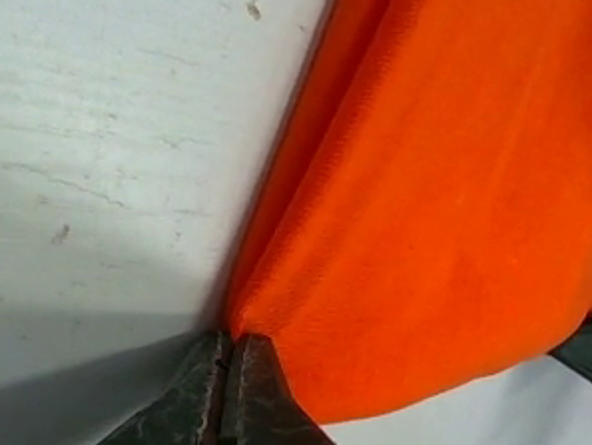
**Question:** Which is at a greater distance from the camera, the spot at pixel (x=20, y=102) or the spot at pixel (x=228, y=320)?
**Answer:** spot at pixel (x=228, y=320)

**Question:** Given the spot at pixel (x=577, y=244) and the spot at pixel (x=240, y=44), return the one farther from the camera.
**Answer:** spot at pixel (x=577, y=244)

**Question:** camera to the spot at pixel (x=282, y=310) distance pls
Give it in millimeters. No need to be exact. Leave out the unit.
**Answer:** 150

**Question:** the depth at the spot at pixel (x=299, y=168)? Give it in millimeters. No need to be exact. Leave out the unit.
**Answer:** 140

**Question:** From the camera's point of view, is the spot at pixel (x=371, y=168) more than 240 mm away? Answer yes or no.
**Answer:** No.

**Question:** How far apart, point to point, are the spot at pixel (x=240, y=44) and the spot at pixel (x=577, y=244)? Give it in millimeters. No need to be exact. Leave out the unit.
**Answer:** 172

